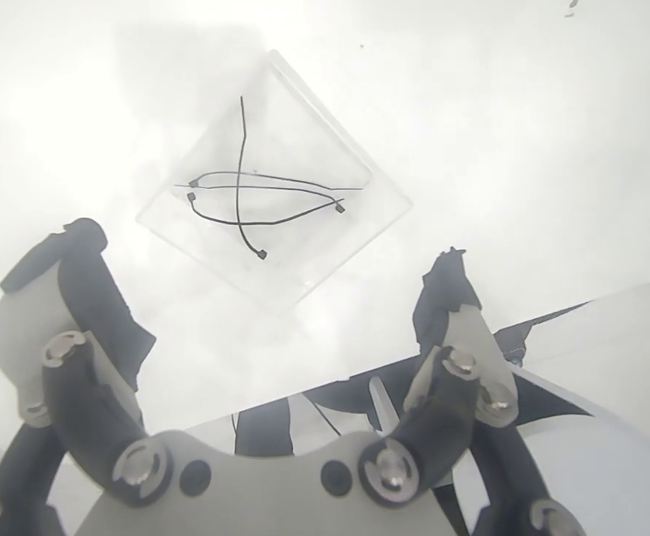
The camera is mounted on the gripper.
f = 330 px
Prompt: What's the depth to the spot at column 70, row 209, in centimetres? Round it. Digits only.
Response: 16

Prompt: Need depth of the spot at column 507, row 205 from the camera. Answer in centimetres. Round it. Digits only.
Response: 22

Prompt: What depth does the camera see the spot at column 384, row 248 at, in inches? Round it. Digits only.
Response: 9

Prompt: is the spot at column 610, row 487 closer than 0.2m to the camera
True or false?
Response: False.

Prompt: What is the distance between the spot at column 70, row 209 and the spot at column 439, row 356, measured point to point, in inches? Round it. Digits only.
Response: 8

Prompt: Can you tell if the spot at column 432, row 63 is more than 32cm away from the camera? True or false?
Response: False.

